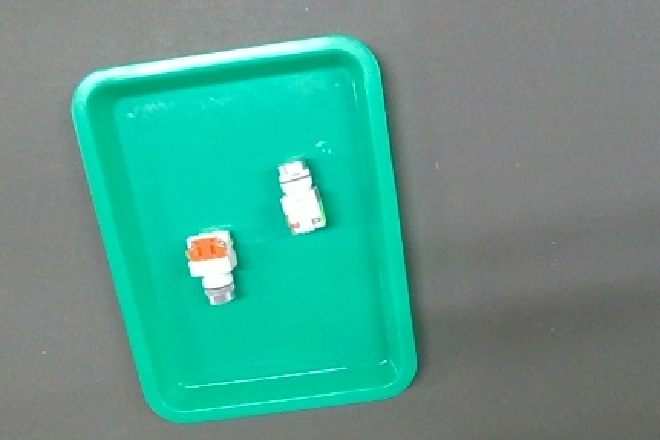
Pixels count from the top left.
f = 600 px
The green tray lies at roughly 20.5 in from the camera.
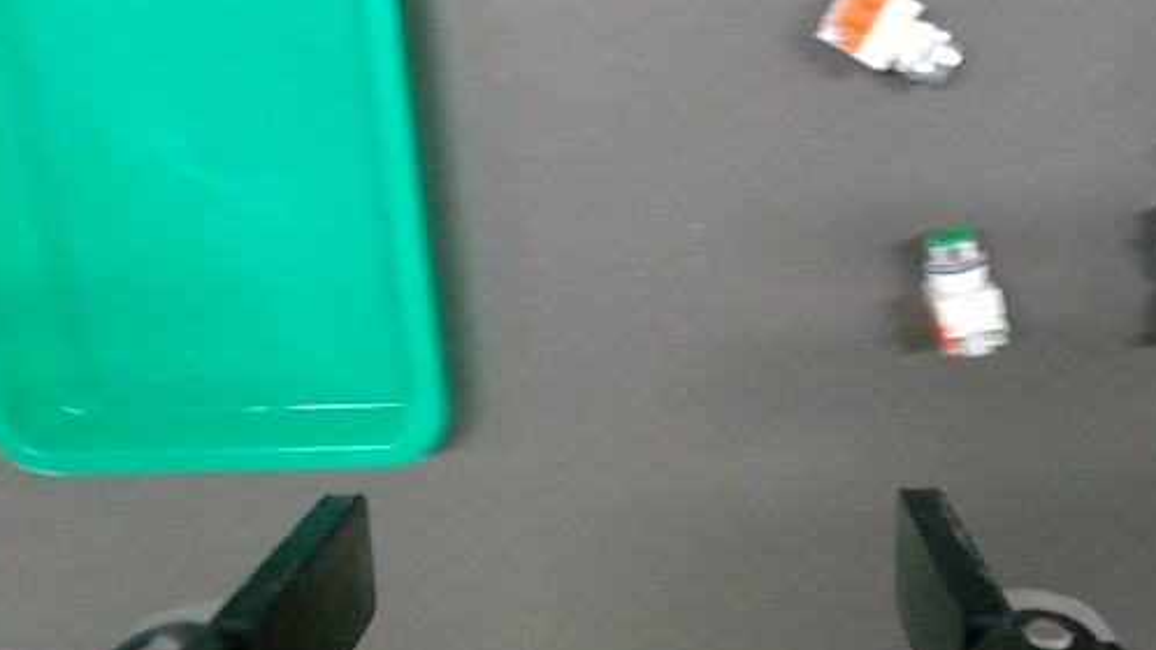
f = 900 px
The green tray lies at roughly 19.2 in from the camera.
